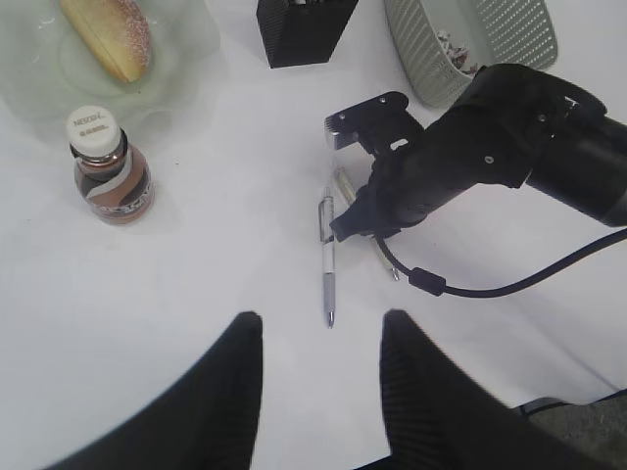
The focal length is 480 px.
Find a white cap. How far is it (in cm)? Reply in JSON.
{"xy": [94, 132], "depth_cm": 31.9}
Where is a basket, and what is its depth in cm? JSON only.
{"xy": [504, 31], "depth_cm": 60.6}
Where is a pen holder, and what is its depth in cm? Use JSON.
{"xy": [301, 29], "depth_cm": 48.6}
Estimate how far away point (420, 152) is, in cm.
33.3
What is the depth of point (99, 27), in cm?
44.8
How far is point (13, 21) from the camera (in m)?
0.460
